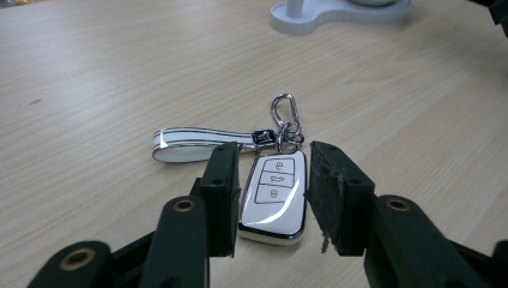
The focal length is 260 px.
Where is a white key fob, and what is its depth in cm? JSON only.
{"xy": [272, 216], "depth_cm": 15.2}
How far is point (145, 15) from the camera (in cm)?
32.8
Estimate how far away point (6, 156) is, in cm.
18.2
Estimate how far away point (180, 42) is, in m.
0.293
